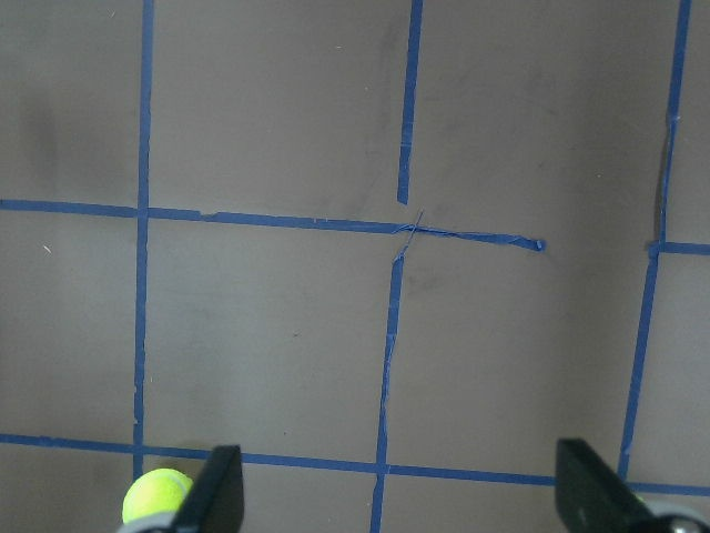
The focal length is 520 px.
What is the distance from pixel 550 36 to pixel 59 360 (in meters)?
0.557

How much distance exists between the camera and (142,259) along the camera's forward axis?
0.493 m

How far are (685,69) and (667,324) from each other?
9.20 inches

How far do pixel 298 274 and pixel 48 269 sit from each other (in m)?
0.243

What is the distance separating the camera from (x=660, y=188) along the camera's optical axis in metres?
0.472

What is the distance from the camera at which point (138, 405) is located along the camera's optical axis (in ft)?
1.681

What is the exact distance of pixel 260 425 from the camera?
512 mm

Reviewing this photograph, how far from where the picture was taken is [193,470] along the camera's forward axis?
0.520m

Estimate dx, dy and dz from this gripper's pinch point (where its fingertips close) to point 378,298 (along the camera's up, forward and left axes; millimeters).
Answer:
(29, 332, -9)

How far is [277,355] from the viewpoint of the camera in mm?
502

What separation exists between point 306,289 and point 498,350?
0.635 ft

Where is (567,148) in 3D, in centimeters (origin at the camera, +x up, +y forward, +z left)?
(11.0, 47.0, -19.3)

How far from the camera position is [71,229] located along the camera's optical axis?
0.491 meters

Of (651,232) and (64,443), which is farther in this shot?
(64,443)

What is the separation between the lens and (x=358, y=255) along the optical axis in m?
0.488

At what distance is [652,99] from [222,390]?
486 millimetres

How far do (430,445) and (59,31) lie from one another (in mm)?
524

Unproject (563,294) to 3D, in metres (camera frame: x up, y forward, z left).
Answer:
(-0.025, 0.487, -0.196)

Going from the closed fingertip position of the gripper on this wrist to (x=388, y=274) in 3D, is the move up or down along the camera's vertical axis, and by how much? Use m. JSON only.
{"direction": "up", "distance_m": 0.052}

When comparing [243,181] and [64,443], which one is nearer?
[243,181]

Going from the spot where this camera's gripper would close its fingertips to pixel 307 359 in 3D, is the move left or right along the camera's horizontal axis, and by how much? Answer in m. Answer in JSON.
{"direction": "left", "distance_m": 0.059}

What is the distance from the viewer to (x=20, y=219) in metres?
0.491

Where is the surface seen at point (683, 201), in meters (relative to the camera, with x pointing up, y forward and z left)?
(0.062, 0.473, -0.302)

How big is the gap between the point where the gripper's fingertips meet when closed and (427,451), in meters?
0.376
